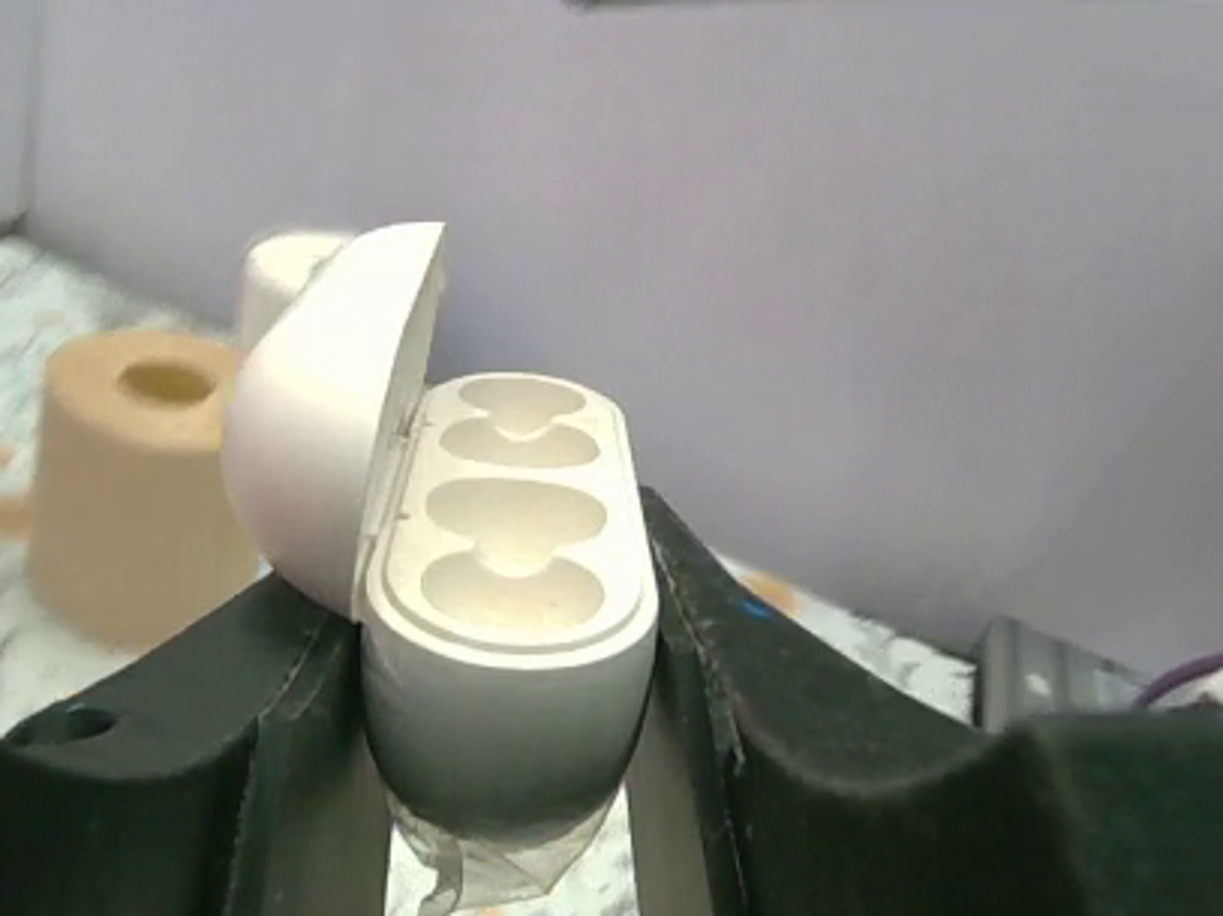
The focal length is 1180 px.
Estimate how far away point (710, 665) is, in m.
0.088
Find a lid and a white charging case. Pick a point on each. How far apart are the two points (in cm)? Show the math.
Lid: at (329, 385), depth ≈ 9.6 cm
White charging case: at (458, 518), depth ≈ 10.6 cm
Gap across the image ≈ 1.6 cm
Depth gap = 10.6 − 9.6 = 1.0 cm
Straight-line distance = √(gap across the image² + depth gap²) = √(1.6² + 1.0²) = 1.9 cm
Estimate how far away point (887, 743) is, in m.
0.070
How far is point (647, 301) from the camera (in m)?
0.736
